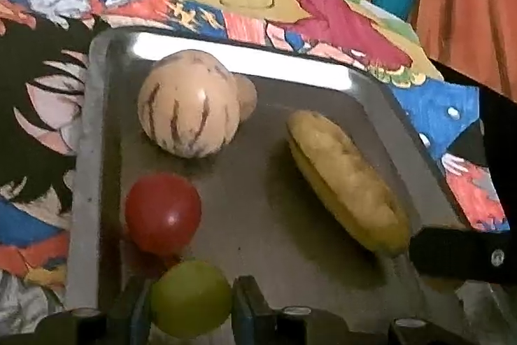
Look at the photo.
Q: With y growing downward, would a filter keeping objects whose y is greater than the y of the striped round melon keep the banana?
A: yes
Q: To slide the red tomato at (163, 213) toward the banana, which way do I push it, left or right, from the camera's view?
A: right
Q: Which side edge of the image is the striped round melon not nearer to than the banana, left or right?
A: right
